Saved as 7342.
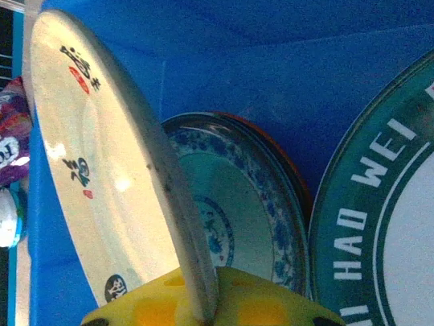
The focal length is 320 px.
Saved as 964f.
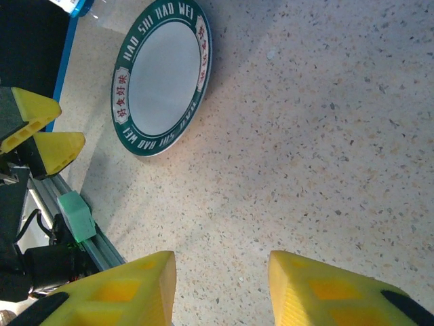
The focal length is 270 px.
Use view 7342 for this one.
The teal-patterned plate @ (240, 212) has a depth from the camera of 0.171 m.
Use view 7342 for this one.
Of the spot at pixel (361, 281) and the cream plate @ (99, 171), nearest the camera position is the spot at pixel (361, 281).
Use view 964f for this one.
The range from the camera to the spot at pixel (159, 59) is 0.315 m.
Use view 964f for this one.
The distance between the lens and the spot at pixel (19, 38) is 0.513 m.
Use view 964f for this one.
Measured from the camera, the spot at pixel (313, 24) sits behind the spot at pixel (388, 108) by 0.035 m.
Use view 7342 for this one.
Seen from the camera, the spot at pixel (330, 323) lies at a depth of 0.061 m.
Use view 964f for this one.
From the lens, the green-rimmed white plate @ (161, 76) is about 0.310 m away.
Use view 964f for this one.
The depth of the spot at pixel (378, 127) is 0.168 m.
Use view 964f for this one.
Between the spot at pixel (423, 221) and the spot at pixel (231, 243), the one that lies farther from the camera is the spot at pixel (231, 243).
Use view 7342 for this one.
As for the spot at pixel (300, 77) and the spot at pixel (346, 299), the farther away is the spot at pixel (300, 77).
